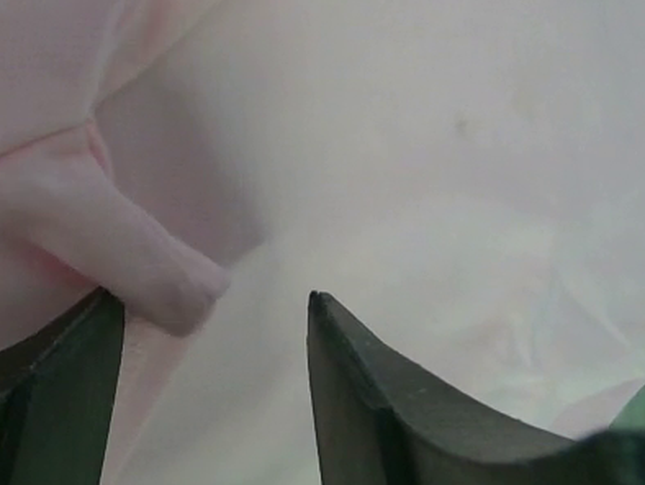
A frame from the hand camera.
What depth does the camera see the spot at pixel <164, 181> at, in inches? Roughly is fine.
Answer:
Around 6 in.
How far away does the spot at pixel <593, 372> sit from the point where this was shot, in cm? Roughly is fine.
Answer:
Close to 32 cm.
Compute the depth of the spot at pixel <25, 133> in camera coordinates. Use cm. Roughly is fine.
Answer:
Looks like 13 cm.
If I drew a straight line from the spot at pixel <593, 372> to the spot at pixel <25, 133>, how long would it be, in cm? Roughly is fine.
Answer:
Around 28 cm.
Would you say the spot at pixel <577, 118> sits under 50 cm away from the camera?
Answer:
yes
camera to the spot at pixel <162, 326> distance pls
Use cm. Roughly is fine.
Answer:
Depth: 16 cm.
